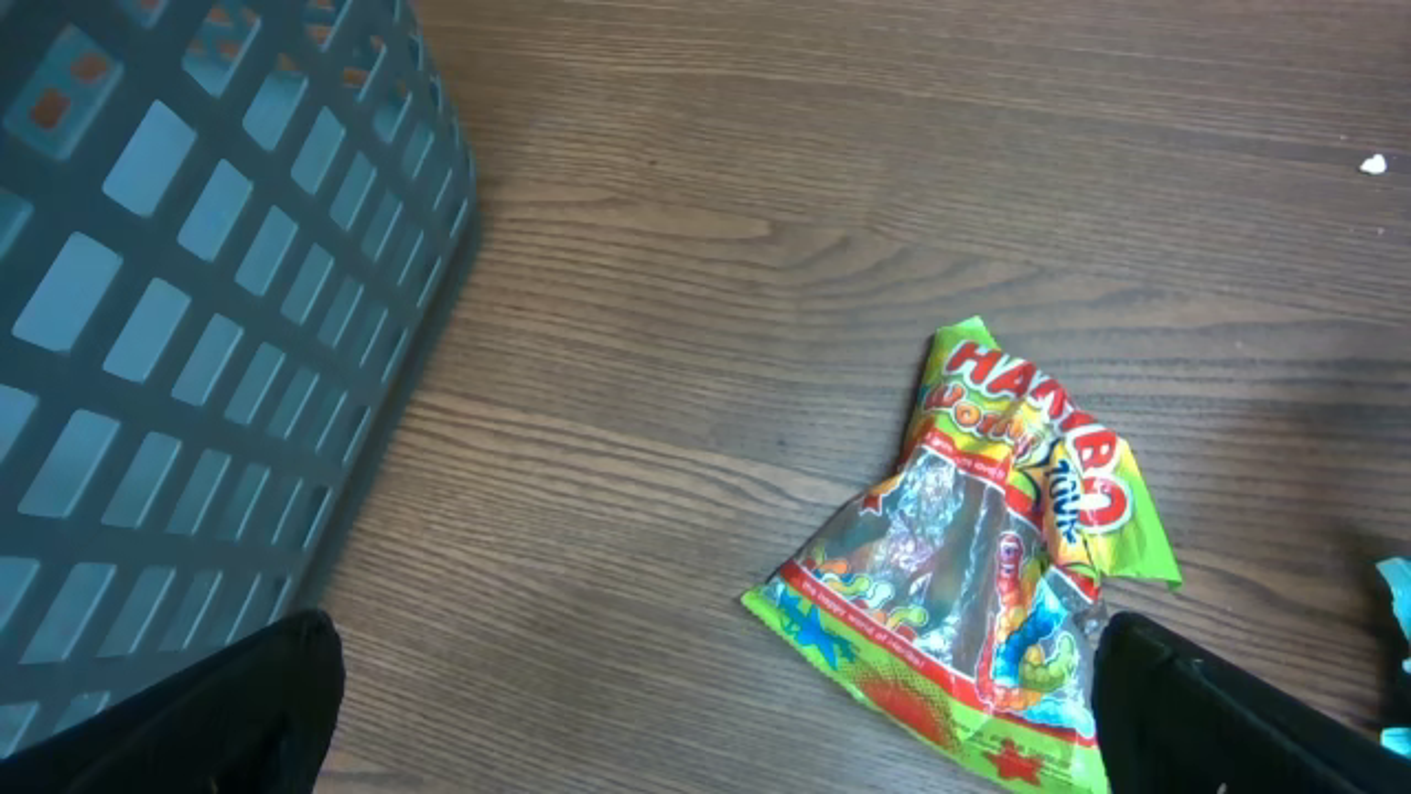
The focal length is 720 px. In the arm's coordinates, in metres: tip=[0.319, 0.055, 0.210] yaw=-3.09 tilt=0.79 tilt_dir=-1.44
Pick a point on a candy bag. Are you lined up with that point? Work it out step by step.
Candy bag: at (933, 603)
Where the gripper would land, going straight down: (746, 650)
Gap right in the picture ≈ 0.071 m
Gap up in the picture ≈ 0.017 m
Picture right, in the arm's axes = (cos(yaw), sin(yaw)) = (cos(-3.09), sin(-3.09)) = (-0.999, -0.052)
Picture up, in the arm's axes = (-sin(yaw), cos(yaw)) = (0.052, -0.999)
Move = gap right × picture right + gap up × picture up = 0.071 × (-0.999, -0.052) + 0.017 × (0.052, -0.999) = (-0.070, -0.021) m
Target = tip + move = (0.319, 0.055) + (-0.070, -0.021) = (0.249, 0.034) m
Distance to move = √((-0.070)² + (-0.021)²) = 0.073 m
Lined up (within 0.02 m)? 0.073 ≥ 0.02, so no
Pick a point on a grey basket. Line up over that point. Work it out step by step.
Grey basket: at (237, 177)
Where the gripper would land, going straight down: (746, 650)
Gap right in the picture ≈ -0.136 m
Gap up in the picture ≈ 0.121 m
Picture right, in the arm's axes = (cos(yaw), sin(yaw)) = (cos(-3.09), sin(-3.09)) = (-0.999, -0.052)
Picture up, in the arm's axes = (-sin(yaw), cos(yaw)) = (0.052, -0.999)
Move = gap right × picture right + gap up × picture up = -0.136 × (-0.999, -0.052) + 0.121 × (0.052, -0.999) = (0.142, -0.114) m
Target = tip + move = (0.319, 0.055) + (0.142, -0.114) = (0.461, -0.059) m
Distance to move = √(0.142² + (-0.114)²) = 0.182 m
Lined up before the move (within 0.02 m)? 0.182 ≥ 0.02, so no
